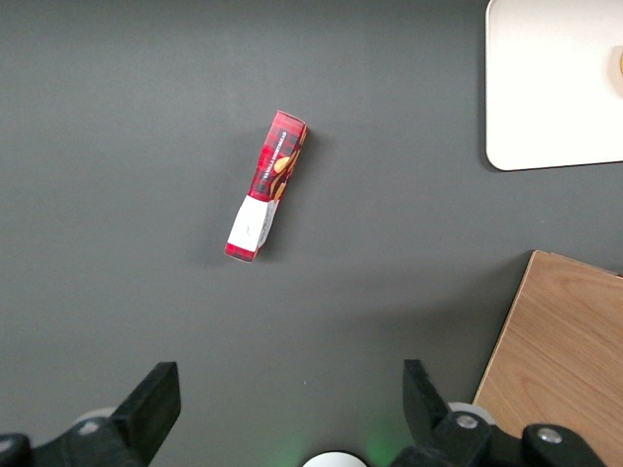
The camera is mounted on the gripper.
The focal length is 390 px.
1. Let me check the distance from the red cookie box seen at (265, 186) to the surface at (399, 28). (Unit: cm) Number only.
31.8
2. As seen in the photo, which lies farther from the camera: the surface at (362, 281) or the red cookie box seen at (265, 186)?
surface at (362, 281)
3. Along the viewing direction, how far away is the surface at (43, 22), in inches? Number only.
23.1
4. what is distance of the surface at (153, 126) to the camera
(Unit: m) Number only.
0.612
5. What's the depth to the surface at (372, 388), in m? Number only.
0.682
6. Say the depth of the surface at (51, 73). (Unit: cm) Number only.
60.0
